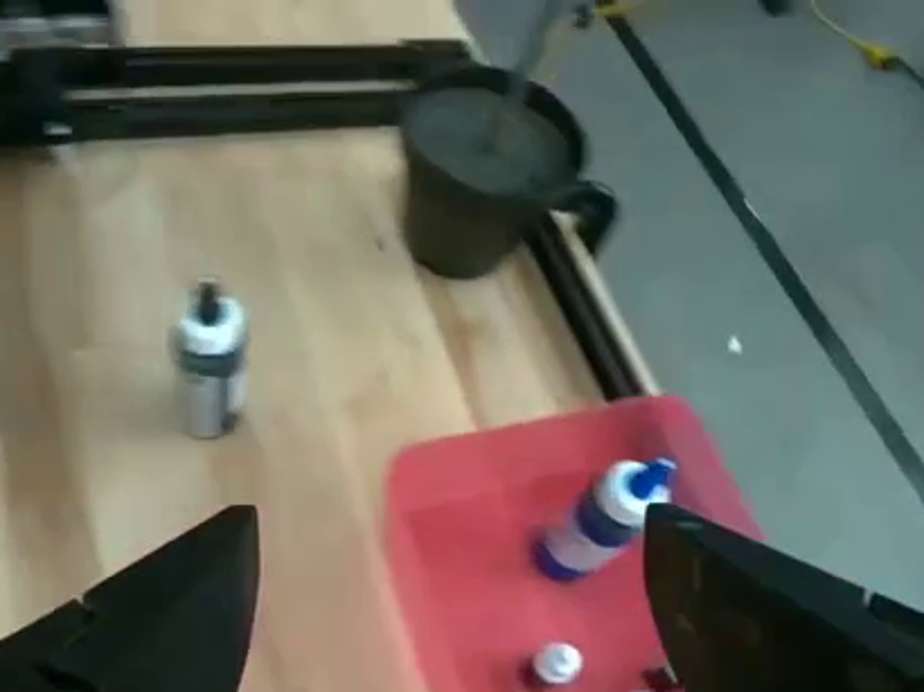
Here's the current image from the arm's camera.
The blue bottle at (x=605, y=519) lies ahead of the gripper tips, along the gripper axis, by 212 millimeters.
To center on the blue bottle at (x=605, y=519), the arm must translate right.
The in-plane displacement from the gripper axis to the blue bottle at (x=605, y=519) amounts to 90 millimeters to the right and 116 millimeters down.
